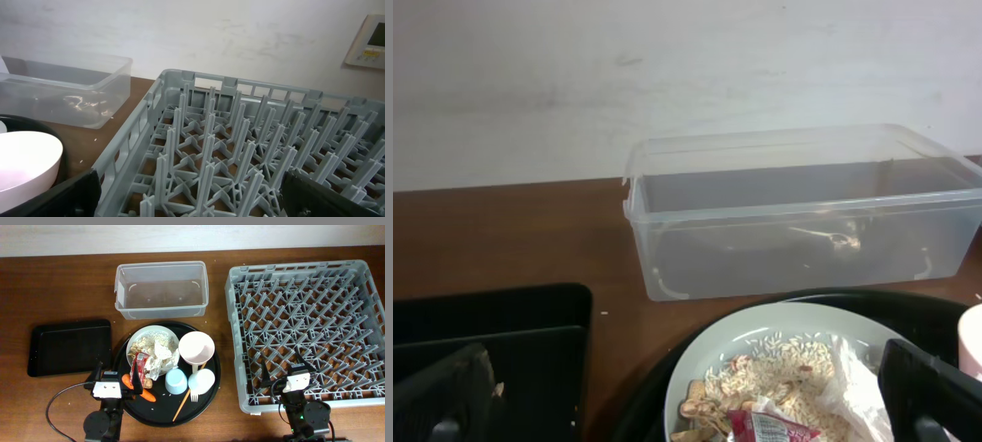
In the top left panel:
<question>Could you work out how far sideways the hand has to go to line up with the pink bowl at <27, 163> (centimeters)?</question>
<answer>left by 24.1 cm</answer>
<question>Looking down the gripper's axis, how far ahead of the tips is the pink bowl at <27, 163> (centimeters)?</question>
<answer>15.1 cm</answer>
